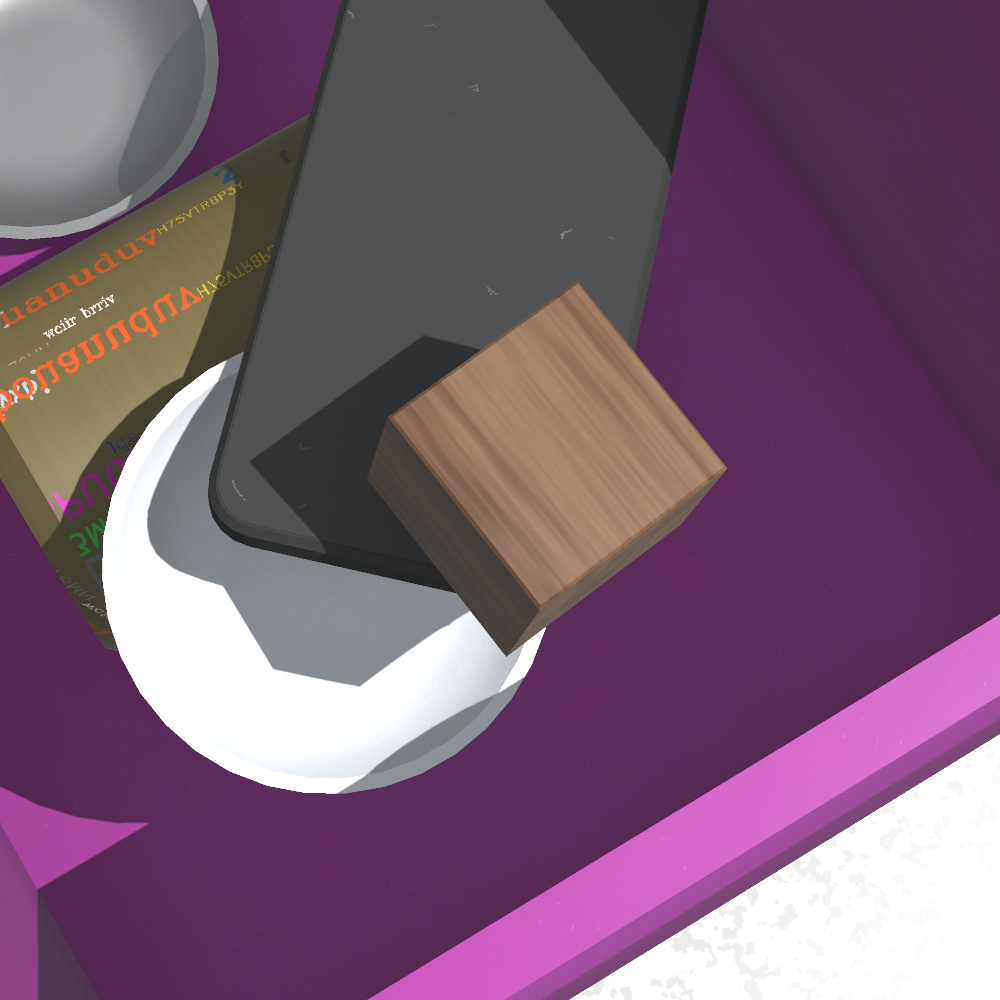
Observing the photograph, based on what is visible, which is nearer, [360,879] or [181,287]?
[181,287]

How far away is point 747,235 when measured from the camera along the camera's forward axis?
63.6cm

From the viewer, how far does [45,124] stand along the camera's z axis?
2.089 feet

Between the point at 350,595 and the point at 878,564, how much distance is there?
140 mm

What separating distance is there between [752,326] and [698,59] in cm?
6.9

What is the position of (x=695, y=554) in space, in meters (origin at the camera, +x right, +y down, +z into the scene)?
(0.046, 0.013, 0.618)

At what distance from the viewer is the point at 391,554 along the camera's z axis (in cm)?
49.9

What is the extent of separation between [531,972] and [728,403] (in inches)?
10.49

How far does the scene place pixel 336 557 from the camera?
50.0 cm

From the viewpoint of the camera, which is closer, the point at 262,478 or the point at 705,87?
the point at 262,478

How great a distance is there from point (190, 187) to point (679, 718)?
0.17 metres

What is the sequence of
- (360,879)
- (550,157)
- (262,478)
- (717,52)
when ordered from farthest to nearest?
1. (717,52)
2. (360,879)
3. (550,157)
4. (262,478)

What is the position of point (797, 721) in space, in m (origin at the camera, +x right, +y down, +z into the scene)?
(0.069, 0.051, 0.609)

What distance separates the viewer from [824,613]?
2.017 ft

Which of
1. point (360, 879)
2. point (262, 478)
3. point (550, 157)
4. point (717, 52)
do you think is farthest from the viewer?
point (717, 52)

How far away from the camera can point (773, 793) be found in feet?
1.27

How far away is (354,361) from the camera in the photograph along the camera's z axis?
1.688 feet

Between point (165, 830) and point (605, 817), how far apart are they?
0.330 ft

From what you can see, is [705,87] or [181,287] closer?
[181,287]

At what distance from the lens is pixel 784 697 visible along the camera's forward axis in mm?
610

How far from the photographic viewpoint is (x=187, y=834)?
60.1 cm

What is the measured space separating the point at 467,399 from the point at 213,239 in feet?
0.36

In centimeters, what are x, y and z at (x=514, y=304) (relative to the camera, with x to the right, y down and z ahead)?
(0.3, -3.9, 52.2)
